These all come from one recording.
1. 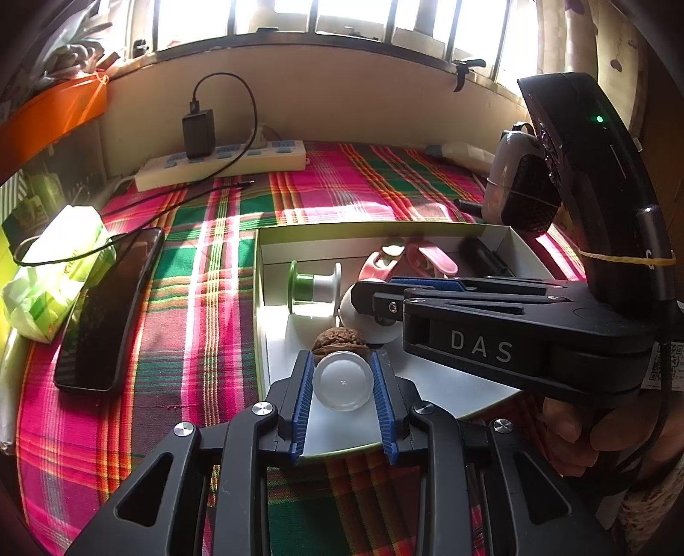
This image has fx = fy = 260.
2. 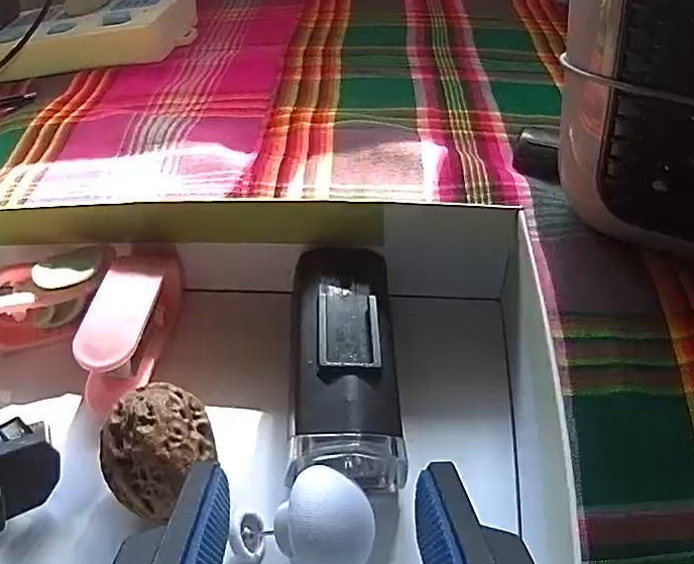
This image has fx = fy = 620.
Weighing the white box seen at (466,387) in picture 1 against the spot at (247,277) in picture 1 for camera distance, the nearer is the white box seen at (466,387) in picture 1.
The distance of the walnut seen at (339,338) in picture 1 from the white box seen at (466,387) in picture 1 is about 8.8 cm.
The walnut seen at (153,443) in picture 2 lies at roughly 12.1 cm from the camera.
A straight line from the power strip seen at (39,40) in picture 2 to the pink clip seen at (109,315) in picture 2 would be 26.9 cm long.
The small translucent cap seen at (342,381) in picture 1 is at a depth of 10.9 cm.
